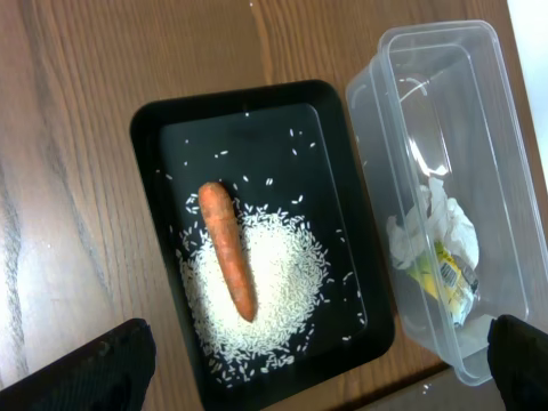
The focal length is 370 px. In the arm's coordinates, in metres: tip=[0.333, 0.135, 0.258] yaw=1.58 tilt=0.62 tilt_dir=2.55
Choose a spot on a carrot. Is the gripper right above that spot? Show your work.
Carrot: pixel (217, 210)
Where the gripper would land: (207, 254)
Error right in the picture ≈ 0.005 m
Error up in the picture ≈ 0.039 m
Picture right, in the arm's axes = (cos(yaw), sin(yaw)) = (cos(1.58), sin(1.58)) = (-0.009, 1.000)
Picture up, in the arm's axes = (-sin(yaw), cos(yaw)) = (-1.000, -0.009)
Move = error right × picture right + error up × picture up = 0.005 × (-0.009, 1.000) + 0.039 × (-1.000, -0.009) = (-0.039, 0.005) m
Target = tip + move = (0.333, 0.135) + (-0.039, 0.005) = (0.294, 0.140) m
Distance to move = √((-0.039)² + 0.005²) = 0.039 m
Lined up (within 0.02 m)? 0.039 ≥ 0.02, so no
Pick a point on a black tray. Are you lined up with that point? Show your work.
Black tray: pixel (242, 121)
Where the gripper would land: (207, 254)
Error right in the picture ≈ 0.030 m
Error up in the picture ≈ 0.127 m
Picture right, in the arm's axes = (cos(yaw), sin(yaw)) = (cos(1.58), sin(1.58)) = (-0.009, 1.000)
Picture up, in the arm's axes = (-sin(yaw), cos(yaw)) = (-1.000, -0.009)
Move = error right × picture right + error up × picture up = 0.030 × (-0.009, 1.000) + 0.127 × (-1.000, -0.009) = (-0.127, 0.029) m
Target = tip + move = (0.333, 0.135) + (-0.127, 0.029) = (0.206, 0.164) m
Distance to move = √((-0.127)² + 0.029²) = 0.130 m
Lined up (within 0.02 m)? 0.130 ≥ 0.02, so no
